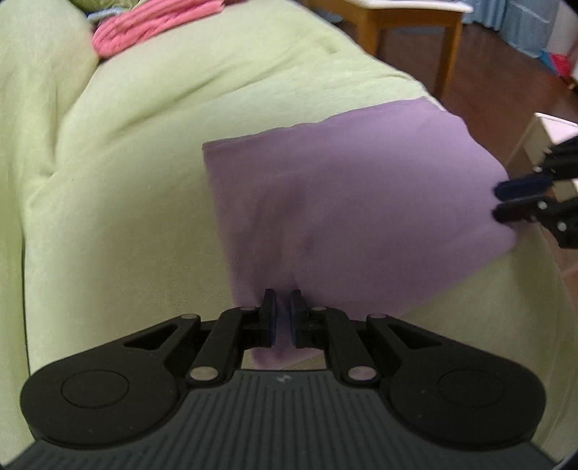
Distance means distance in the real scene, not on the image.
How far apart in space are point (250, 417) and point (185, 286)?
0.172m

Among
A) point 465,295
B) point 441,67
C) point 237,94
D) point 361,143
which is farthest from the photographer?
point 441,67

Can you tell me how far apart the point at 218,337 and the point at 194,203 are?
0.177m

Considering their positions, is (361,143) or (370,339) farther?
(361,143)

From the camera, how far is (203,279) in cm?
20.0

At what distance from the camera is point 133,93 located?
35.8cm

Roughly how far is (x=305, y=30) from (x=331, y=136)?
0.311 meters

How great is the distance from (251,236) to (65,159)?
39.5cm

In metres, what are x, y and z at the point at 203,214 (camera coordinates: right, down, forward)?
(-0.068, -0.015, 0.226)

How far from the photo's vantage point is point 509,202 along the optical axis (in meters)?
0.160

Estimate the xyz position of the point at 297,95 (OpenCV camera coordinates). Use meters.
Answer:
(0.016, -0.156, 0.279)

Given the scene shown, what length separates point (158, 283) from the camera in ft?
0.677

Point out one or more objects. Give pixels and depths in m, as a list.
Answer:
- wooden table (408, 21): 0.475 m
- purple cloth (354, 202): 0.179 m
- pale green cover (126, 180): 0.268 m

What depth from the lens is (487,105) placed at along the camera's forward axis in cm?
79.1

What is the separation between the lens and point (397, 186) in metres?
0.183

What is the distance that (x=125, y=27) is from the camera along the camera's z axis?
0.432m

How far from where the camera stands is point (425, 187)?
0.182 meters

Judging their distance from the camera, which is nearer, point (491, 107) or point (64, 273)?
point (64, 273)
